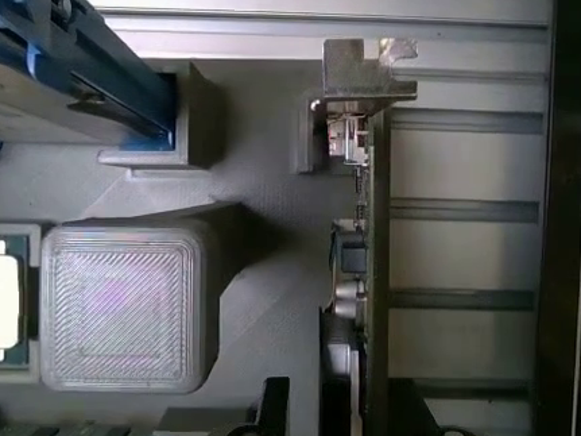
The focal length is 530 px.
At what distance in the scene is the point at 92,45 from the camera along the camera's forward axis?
0.12m

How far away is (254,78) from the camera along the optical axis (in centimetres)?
22.6

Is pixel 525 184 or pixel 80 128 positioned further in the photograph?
pixel 525 184

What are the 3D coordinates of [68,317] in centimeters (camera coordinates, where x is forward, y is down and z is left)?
(8.8, 1.6, 3.6)

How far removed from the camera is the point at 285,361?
0.753 ft

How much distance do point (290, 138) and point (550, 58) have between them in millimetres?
114

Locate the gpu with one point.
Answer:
(367, 238)

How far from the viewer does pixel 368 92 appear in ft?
0.35

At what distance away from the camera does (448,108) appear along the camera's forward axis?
9.06 inches

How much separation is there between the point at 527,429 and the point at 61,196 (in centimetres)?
22.6

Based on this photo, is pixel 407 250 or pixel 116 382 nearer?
pixel 116 382

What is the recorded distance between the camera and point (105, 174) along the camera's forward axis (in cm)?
22.6

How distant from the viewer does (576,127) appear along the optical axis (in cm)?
21.2

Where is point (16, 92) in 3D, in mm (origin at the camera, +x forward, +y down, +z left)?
(122, -29, 64)

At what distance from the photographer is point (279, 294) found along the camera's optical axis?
0.749 ft

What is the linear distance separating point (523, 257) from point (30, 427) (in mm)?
223

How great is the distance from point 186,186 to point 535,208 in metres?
0.15

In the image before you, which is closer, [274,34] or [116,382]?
[116,382]

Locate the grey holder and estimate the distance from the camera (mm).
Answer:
[259,172], 226 mm
